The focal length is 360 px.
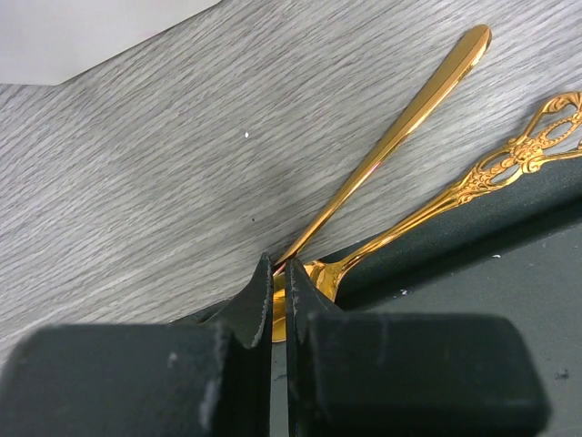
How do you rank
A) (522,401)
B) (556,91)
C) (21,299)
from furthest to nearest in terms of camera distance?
(21,299)
(556,91)
(522,401)

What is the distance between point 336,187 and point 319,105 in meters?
0.03

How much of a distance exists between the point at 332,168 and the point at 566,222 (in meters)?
0.09

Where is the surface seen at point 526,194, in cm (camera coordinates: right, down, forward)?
(8.5, -0.9, 12.9)

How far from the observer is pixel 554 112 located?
0.384 feet

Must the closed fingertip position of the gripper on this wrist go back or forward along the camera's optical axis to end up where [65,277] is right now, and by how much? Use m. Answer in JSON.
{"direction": "forward", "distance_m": 0.024}

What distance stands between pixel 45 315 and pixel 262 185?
0.454 ft

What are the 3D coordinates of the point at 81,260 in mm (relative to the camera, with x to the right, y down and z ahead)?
(-100, 19, 169)

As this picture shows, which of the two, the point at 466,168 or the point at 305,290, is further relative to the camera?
the point at 466,168

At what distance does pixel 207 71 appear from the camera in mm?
133

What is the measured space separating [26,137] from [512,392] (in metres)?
0.19

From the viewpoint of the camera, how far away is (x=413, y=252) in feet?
0.47

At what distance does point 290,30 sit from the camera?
0.12 metres

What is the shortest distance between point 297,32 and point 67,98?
0.321ft

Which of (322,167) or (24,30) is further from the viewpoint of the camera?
(322,167)

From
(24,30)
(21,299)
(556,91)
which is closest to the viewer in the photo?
(24,30)

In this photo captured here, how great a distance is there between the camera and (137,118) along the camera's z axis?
0.468ft

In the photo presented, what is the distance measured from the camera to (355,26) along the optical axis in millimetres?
120

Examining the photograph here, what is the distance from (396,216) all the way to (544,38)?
2.88 inches

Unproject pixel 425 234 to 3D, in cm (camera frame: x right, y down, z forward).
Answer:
(5.2, 0.5, 14.0)

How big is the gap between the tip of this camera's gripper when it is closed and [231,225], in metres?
0.03

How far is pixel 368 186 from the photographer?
13.6cm

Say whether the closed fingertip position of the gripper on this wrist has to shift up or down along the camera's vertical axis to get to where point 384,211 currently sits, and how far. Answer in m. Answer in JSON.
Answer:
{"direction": "up", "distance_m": 0.022}

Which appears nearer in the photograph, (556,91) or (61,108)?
(556,91)

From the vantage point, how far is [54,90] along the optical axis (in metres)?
0.14

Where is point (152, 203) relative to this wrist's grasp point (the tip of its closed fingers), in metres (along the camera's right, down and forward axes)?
(-0.057, -0.026, 0.004)

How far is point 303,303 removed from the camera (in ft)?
0.31
